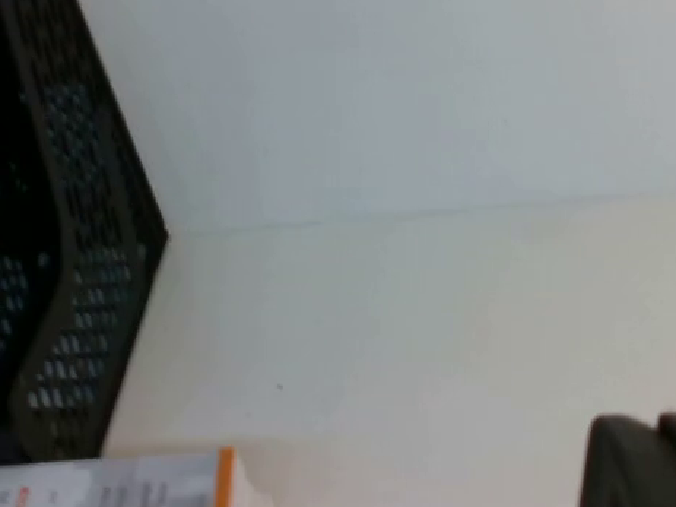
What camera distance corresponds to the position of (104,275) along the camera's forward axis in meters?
0.572

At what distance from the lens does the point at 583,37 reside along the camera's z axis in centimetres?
55.9

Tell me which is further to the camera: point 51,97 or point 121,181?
point 121,181

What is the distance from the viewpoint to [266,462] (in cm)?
51.6

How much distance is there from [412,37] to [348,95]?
60 mm

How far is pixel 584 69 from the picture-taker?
574 mm

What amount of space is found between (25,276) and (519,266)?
0.366m

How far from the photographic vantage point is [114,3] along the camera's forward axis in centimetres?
56.8

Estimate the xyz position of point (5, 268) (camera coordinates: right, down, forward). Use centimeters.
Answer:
(-25.8, 1.1, 68.0)

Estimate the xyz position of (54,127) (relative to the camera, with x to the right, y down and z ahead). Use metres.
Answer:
(-0.170, -0.076, 0.527)

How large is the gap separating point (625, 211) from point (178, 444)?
0.339 m

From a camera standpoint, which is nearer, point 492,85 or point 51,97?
point 51,97

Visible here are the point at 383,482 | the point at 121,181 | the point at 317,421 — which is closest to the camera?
the point at 383,482

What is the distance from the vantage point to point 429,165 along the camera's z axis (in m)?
0.630

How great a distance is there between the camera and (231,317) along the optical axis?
609 millimetres

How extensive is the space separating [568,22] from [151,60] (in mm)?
271

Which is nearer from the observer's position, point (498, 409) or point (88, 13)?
point (498, 409)

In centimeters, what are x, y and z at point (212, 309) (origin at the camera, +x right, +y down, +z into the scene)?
(-8.8, 3.9, 62.0)

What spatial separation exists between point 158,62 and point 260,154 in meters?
0.097

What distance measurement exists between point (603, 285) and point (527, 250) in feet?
0.189

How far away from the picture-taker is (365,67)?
583 mm

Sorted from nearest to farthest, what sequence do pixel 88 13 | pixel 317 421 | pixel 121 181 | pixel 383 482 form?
pixel 383 482 < pixel 317 421 < pixel 88 13 < pixel 121 181

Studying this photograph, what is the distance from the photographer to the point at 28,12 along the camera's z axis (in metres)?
0.510
